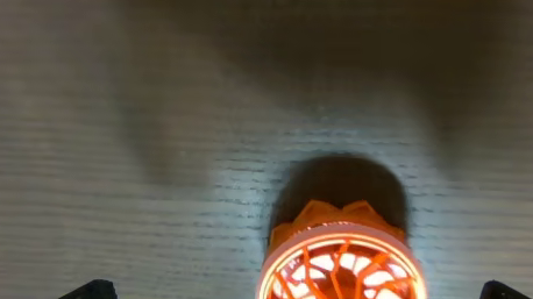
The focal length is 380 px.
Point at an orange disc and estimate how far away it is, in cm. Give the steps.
Location: (340, 289)
Edges: (258, 284), (424, 284)
Apparent size = 424 - 258 = 166 px
Actual size ~ 4.8 cm
Distance = focal length * actual size / apparent size = 380 * 4.8 / 166 = 11.0 cm
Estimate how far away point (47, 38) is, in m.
0.115
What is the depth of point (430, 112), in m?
0.116
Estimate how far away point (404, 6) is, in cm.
10.6
